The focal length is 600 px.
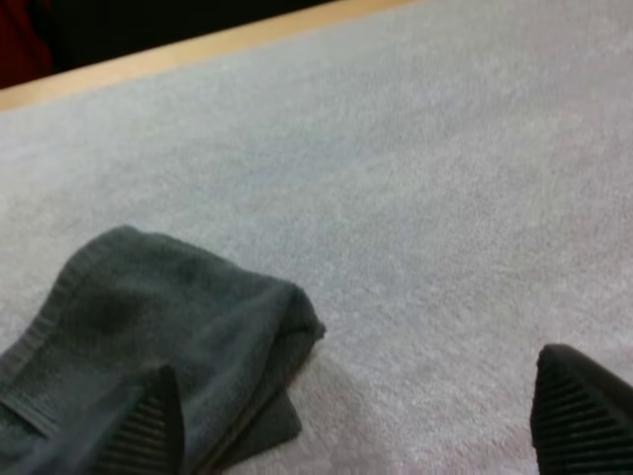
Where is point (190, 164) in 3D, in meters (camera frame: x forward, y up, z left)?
(0.531, 0.074, 0.121)

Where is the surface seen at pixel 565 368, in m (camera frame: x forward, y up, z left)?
(0.088, -0.017, -0.034)

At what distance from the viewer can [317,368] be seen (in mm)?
373

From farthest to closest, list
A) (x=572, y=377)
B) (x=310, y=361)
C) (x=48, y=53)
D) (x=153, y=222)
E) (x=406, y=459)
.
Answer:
1. (x=48, y=53)
2. (x=153, y=222)
3. (x=310, y=361)
4. (x=406, y=459)
5. (x=572, y=377)

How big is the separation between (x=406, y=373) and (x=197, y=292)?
0.438 feet

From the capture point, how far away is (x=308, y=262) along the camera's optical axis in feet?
1.426

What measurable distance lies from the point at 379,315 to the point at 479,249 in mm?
89

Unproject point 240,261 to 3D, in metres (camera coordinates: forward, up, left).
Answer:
(0.444, -0.010, 0.065)

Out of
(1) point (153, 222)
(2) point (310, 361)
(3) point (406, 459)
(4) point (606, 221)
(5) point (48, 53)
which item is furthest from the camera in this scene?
(5) point (48, 53)

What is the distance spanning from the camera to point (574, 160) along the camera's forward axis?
0.474 metres

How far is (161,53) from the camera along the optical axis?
0.690 metres

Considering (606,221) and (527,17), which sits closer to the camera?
(606,221)

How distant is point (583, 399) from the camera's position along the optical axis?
83 millimetres

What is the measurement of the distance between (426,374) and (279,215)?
0.180 meters

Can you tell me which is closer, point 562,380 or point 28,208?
point 562,380

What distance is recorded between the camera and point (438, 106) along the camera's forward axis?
54.5cm

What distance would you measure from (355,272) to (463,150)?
6.07 inches

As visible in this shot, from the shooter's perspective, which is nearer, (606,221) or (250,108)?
(606,221)

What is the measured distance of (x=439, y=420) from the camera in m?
0.341

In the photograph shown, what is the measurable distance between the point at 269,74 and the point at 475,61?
204 millimetres

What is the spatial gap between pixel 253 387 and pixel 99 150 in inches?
13.96

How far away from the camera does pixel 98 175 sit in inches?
21.10

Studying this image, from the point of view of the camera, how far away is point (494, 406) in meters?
0.343
